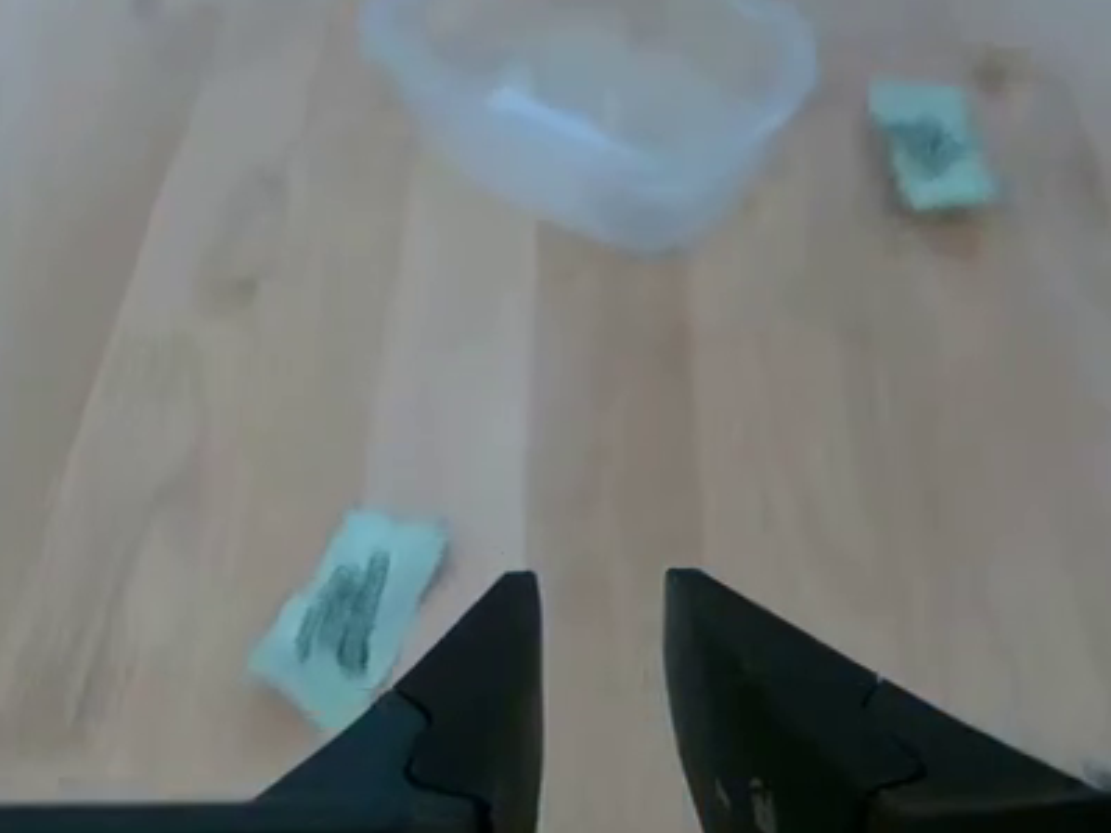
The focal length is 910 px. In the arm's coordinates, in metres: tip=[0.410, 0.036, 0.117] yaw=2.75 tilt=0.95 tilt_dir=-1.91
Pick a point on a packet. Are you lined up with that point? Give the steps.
Packet: at (349, 597)
Spot straight below the gripper: (590, 812)
Error right in the image ≈ -0.061 m
Error up in the image ≈ 0.054 m
Image right, in the arm's axes = (cos(yaw), sin(yaw)) = (cos(2.75), sin(2.75)) = (-0.924, 0.382)
Image up, in the arm's axes = (-sin(yaw), cos(yaw)) = (-0.382, -0.924)
Move = error right × image right + error up × image up = -0.061 × (-0.924, 0.382) + 0.054 × (-0.382, -0.924) = (0.036, -0.073) m
New position = tip + move = (0.410, 0.036) + (0.036, -0.073) = (0.446, -0.037) m
Length of the move = √(0.036² + (-0.073)²) = 0.081 m
Lined up (within 0.02 m)? 0.081 ≥ 0.02, so no
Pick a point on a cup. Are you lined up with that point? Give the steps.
Cup: at (586, 84)
Spot straight below the gripper: (590, 812)
Error right in the image ≈ 0.009 m
Error up in the image ≈ 0.250 m
Image right, in the arm's axes = (cos(yaw), sin(yaw)) = (cos(2.75), sin(2.75)) = (-0.924, 0.382)
Image up, in the arm's axes = (-sin(yaw), cos(yaw)) = (-0.382, -0.924)
Move = error right × image right + error up × image up = 0.009 × (-0.924, 0.382) + 0.250 × (-0.382, -0.924) = (-0.104, -0.228) m
New position = tip + move = (0.410, 0.036) + (-0.104, -0.228) = (0.306, -0.192) m
Length of the move = √((-0.104)² + (-0.228)²) = 0.251 m
Lined up (within 0.02 m)? 0.251 ≥ 0.02, so no
